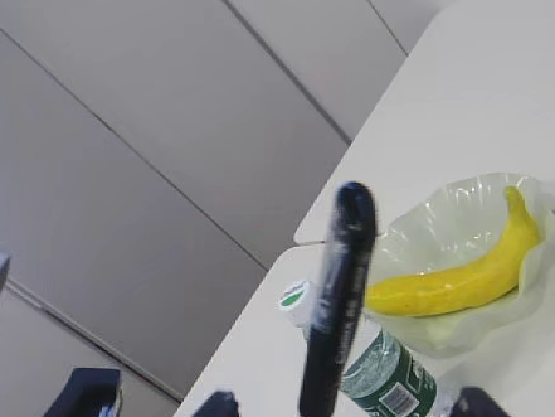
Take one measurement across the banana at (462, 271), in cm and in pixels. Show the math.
Real span ≈ 15.5 cm
Endpoints: (403, 315), (534, 220)
Apparent span = sqrt((534 - 403)^2 + (315 - 220)^2) = 162 px
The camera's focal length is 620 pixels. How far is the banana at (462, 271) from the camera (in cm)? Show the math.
Distance from the camera = focal length * real span / apparent span = 620 * 15.5 / 162 = 59.3 cm
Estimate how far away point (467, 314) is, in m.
0.58
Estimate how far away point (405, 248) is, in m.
0.67
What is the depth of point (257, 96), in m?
1.53
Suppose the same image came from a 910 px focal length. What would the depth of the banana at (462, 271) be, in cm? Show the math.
Distance from the camera = focal length * real span / apparent span = 910 * 15.5 / 162 = 87.1 cm
